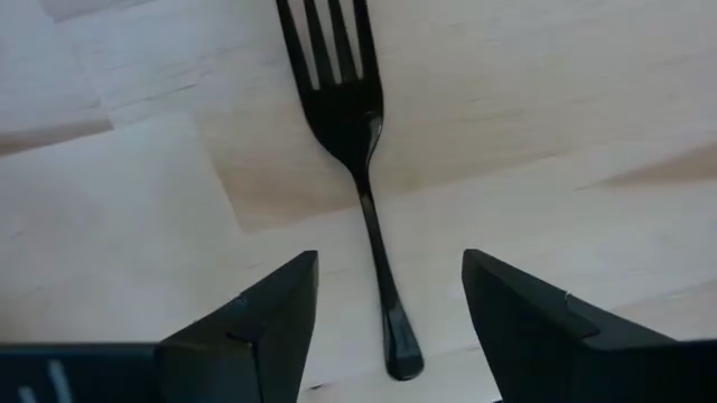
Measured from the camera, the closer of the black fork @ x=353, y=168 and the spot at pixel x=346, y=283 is the black fork @ x=353, y=168.
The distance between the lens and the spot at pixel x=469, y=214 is 137 mm.
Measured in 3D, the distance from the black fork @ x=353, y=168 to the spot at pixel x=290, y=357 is 64 mm.
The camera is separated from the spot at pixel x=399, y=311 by 157 mm.
